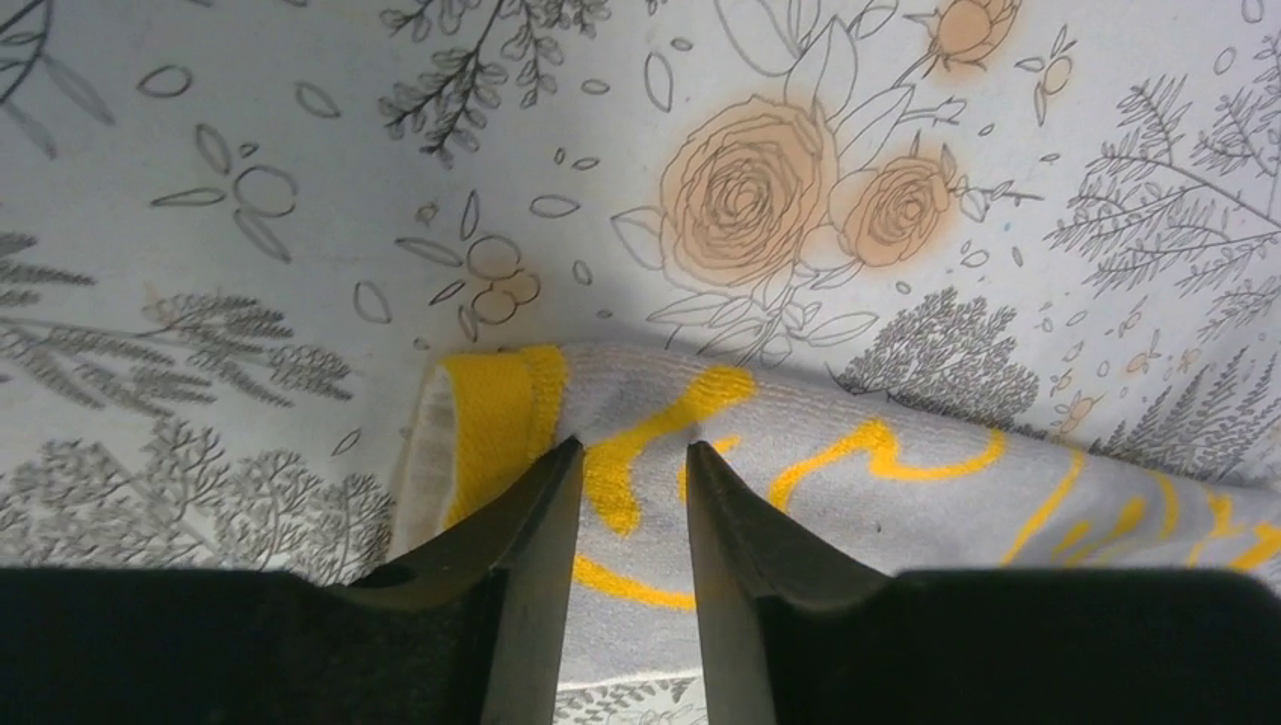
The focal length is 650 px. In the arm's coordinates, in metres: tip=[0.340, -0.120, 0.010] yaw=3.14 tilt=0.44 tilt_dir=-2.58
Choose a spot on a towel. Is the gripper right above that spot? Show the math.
Towel: at (922, 490)
Spot straight below the gripper: (624, 440)
Offset right in the image ≈ 0.101 m
Offset up in the image ≈ -0.054 m
Image right, in the arm's axes = (cos(yaw), sin(yaw)) = (cos(3.14), sin(3.14)) = (-1.000, 0.002)
Image up, in the arm's axes = (-sin(yaw), cos(yaw)) = (-0.002, -1.000)
Move = offset right · image right + offset up · image up = 0.101 · (-1.000, 0.002) + (-0.054) · (-0.002, -1.000) = (-0.101, 0.054) m
Goal = tip + move = (0.340, -0.120) + (-0.101, 0.054) = (0.239, -0.066) m
Length of the move = √((-0.101)² + 0.054²) = 0.115 m
Lined up (within 0.02 m)? 0.115 ≥ 0.02, so no
